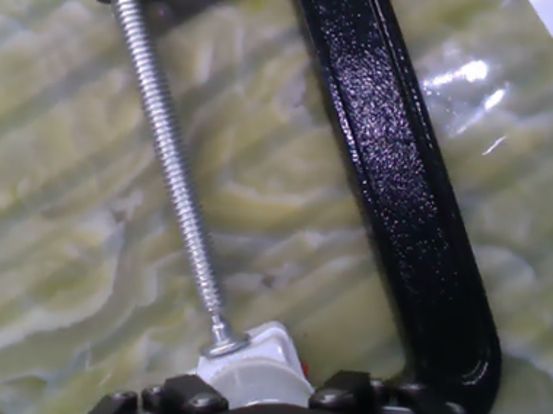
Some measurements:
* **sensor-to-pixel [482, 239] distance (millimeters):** 330
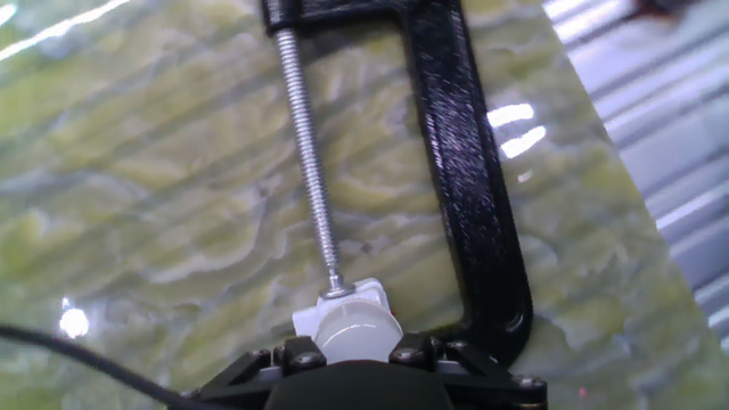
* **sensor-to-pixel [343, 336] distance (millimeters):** 212
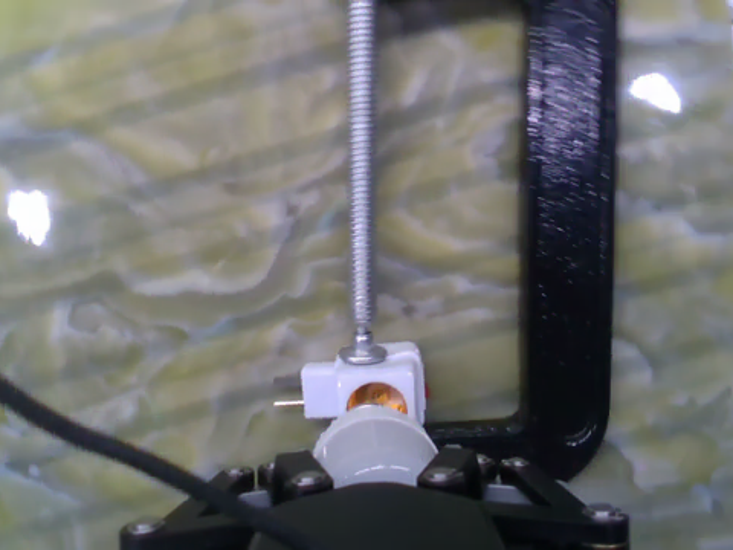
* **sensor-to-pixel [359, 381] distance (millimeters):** 335
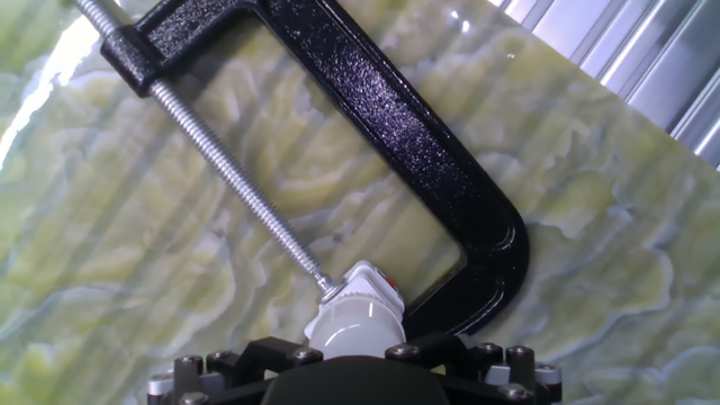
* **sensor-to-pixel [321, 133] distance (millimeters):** 344
